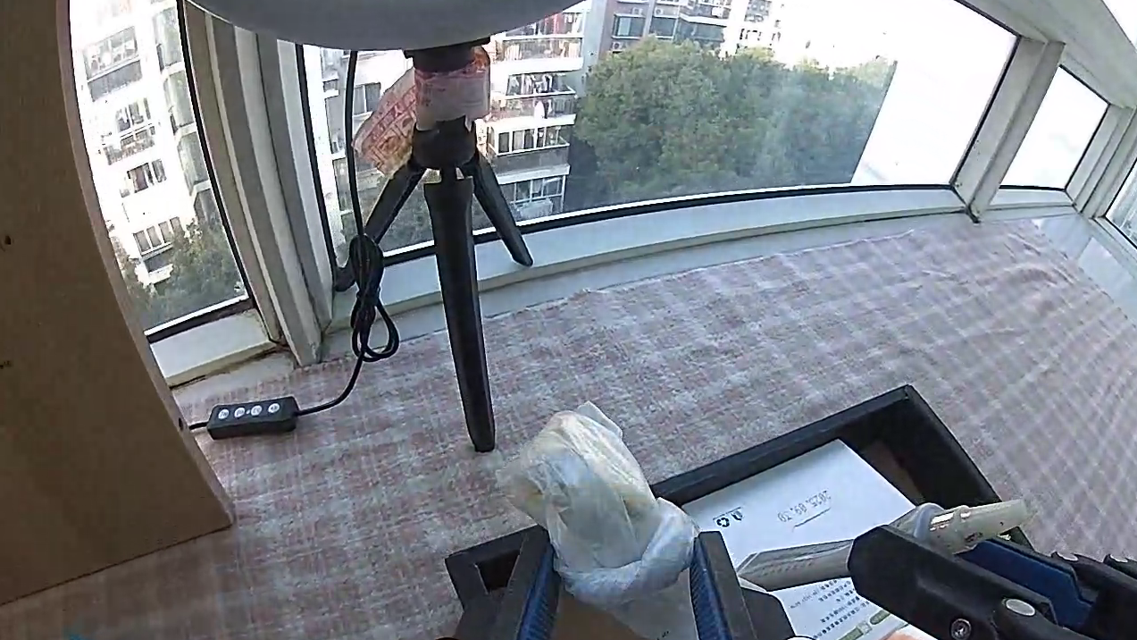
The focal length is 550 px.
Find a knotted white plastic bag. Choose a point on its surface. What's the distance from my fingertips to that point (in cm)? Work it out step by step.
Where the fingertips would meet: pixel (625, 546), depth ~ 13.1 cm
Knotted white plastic bag: pixel (622, 545), depth ~ 10.7 cm
Ahead = object depth - fingertip depth = 10.7 - 13.1 = -2.4 cm
Right of the fingertips ~ -0.1 cm
Down from the fingertips ~ -0.7 cm
Total distance = sqrt(ahead**2 + right**2 + down**2) = sqrt((-2.4)**2 + (-0.1)**2 + (-0.7)**2) = 2.5 cm
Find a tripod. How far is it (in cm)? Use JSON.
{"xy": [447, 149], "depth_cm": 22.9}
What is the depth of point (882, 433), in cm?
36.3
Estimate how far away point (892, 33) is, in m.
0.441
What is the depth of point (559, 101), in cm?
37.5
